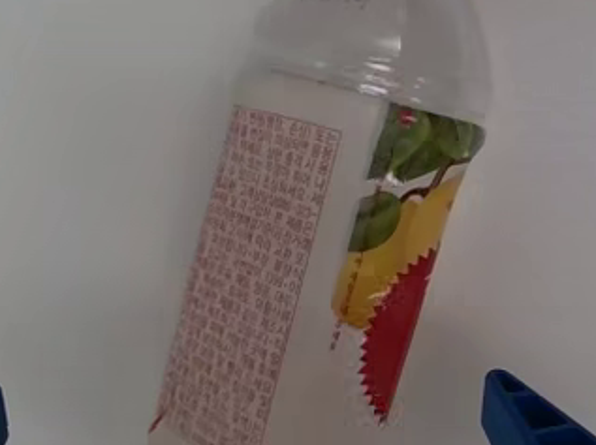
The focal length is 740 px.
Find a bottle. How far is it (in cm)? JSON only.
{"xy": [348, 138], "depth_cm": 16.8}
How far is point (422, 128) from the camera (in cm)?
17.0
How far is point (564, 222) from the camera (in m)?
0.195
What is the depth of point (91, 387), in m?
0.277
